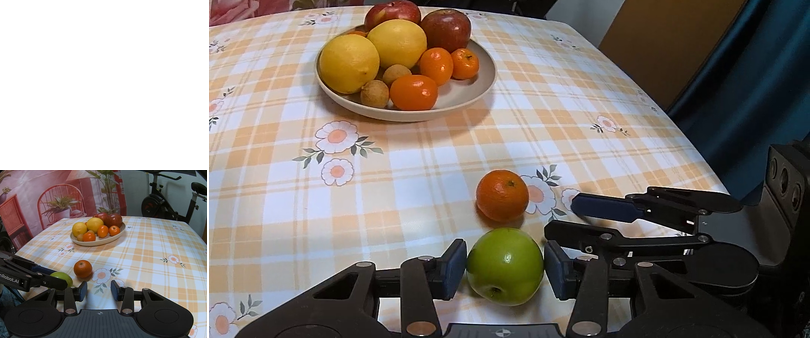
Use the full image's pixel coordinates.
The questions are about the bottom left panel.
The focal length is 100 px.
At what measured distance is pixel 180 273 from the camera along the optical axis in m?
0.151

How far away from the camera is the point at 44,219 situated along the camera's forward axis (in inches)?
26.21

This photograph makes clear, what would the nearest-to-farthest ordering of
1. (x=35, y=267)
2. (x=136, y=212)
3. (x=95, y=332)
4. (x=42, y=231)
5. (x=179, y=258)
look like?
(x=95, y=332) < (x=35, y=267) < (x=179, y=258) < (x=42, y=231) < (x=136, y=212)

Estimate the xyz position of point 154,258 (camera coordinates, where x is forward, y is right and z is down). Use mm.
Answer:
(200, 130, -5)

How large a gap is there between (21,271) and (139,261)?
0.217 m

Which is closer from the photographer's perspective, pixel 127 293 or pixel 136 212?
pixel 127 293

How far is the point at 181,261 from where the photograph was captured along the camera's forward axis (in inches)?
6.69

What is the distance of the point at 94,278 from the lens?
195mm

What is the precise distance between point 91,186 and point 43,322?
0.974 m

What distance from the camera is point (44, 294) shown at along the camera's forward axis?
0.249 feet

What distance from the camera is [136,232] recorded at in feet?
1.007

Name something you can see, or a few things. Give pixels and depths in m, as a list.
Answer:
- exercise bike (167,203): 0.786 m
- tangerine (82,268): 0.183 m

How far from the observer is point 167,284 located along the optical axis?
144 millimetres

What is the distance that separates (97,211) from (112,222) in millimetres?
688

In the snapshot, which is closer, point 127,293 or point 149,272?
point 127,293

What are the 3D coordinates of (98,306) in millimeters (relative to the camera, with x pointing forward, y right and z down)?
(147, -1, 75)

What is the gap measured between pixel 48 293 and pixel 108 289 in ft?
0.367

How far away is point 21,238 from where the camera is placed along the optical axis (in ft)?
2.018
